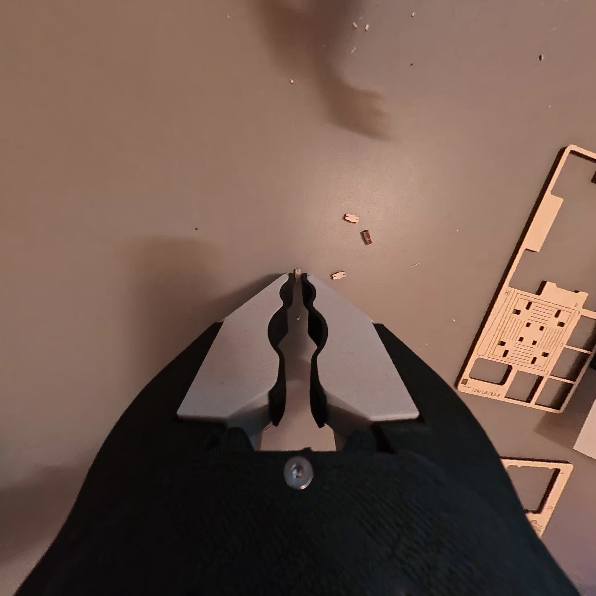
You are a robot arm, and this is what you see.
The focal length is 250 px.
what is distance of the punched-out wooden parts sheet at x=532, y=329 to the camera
17.3 centimetres.
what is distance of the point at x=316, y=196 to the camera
14.6 centimetres.
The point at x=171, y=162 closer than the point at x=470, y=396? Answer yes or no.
Yes.
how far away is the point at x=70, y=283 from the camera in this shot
14.7 centimetres.
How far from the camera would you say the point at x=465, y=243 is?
15.9 centimetres.
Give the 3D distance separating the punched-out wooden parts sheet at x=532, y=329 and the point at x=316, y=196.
17.3 centimetres.
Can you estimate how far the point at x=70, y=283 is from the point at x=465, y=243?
24.1 centimetres.
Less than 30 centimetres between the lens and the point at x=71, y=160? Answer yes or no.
Yes.
